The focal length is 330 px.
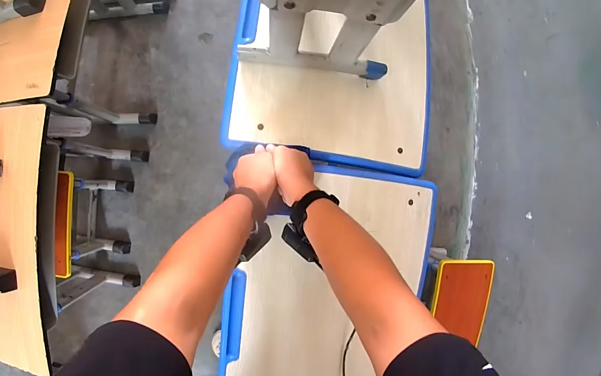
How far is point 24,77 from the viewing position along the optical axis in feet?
1.698

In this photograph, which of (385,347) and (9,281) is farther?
(9,281)

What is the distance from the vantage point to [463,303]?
3.232 feet

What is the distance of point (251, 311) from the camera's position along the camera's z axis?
58.1cm

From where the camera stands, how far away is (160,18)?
4.069 ft

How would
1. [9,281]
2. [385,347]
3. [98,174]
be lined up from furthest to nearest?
[98,174] > [9,281] > [385,347]

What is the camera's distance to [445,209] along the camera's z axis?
55.54 inches

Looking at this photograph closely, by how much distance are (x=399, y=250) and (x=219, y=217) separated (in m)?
0.386

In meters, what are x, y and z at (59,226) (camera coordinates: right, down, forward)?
(-0.719, 0.098, 0.795)

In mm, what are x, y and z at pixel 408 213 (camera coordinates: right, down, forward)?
(211, 45, 622)

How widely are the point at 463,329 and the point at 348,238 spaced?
0.926 metres

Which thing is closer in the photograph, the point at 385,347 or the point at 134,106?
the point at 385,347

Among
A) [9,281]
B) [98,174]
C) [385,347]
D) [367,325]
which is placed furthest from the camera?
[98,174]

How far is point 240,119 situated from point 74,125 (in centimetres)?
58.5

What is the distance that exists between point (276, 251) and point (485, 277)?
2.721ft

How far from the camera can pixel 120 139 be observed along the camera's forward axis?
1.223 metres

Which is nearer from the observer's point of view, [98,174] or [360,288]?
[360,288]

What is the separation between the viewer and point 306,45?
1.957ft

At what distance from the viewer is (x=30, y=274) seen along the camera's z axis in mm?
516

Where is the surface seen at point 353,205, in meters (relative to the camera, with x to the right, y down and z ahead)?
(0.099, 0.031, 0.607)

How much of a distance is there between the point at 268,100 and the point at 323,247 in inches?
12.26

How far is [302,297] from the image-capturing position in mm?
578

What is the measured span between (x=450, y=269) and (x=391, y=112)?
0.625 meters
